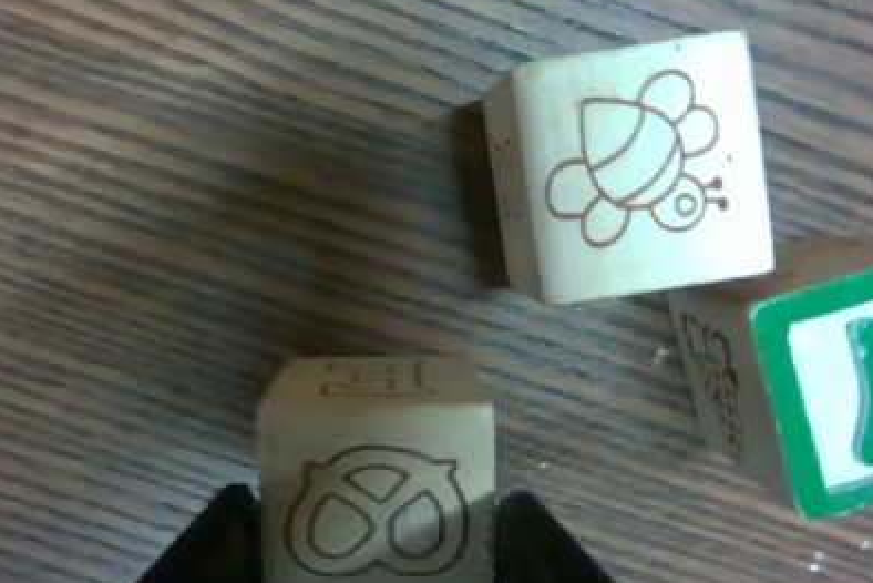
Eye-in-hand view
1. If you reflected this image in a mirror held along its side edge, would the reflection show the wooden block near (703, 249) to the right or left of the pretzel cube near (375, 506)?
left
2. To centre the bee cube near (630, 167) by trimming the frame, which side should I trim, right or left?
left
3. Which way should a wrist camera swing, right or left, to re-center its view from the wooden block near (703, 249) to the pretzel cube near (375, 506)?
left
